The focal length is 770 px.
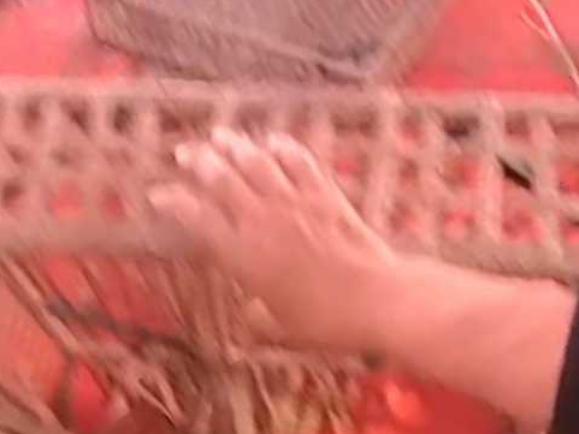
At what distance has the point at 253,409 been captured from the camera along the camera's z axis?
3.336ft

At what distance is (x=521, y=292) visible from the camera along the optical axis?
1.207 feet

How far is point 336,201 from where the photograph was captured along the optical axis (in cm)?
44.2

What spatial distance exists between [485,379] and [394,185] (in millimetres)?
163

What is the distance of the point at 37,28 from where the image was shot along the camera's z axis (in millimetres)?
1606

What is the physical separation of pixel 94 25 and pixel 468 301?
4.432 feet

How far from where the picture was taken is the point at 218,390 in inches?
40.39

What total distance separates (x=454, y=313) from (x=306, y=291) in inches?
3.05

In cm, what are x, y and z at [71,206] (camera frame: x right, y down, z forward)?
(-14.1, -0.7, 49.1)

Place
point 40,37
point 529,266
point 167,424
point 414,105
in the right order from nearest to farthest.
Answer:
point 529,266 < point 414,105 < point 167,424 < point 40,37

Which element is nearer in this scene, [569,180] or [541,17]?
[569,180]

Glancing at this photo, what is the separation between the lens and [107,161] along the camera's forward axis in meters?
0.504

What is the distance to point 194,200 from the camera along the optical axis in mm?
447

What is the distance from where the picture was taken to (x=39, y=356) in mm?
1035

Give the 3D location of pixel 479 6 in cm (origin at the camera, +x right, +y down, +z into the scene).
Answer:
(39.4, -43.8, 163.8)

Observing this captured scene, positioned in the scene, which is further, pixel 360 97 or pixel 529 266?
pixel 360 97

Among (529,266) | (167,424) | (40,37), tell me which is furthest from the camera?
(40,37)

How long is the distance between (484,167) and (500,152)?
16 millimetres

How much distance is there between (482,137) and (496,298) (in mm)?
173

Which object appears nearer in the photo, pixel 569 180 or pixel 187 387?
pixel 569 180

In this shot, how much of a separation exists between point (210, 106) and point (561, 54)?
123.2cm

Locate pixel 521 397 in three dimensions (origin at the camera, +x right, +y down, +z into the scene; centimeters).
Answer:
(10.5, 8.2, 35.7)

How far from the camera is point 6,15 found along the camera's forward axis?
1593 millimetres
